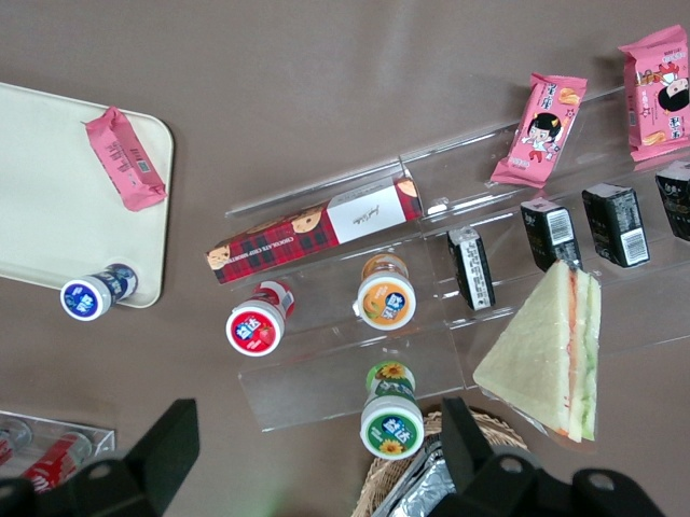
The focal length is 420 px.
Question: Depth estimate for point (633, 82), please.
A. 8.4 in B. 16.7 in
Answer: B.

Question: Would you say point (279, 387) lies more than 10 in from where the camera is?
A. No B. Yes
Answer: B.

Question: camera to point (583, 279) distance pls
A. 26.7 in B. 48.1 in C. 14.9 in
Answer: C.

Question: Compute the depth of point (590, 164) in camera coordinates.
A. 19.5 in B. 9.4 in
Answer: A.

